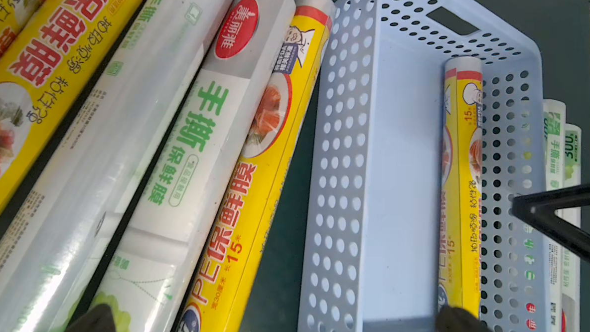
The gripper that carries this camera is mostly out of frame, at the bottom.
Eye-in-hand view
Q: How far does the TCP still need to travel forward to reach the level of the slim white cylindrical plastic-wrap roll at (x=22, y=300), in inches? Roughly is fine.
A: about 2 inches
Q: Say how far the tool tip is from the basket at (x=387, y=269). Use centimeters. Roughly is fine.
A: about 27 centimeters
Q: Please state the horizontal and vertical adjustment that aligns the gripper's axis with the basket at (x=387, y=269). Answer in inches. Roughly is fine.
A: right by 4 inches / down by 7 inches
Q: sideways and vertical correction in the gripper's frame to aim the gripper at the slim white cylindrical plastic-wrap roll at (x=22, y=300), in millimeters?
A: left by 123 millimeters / down by 50 millimeters
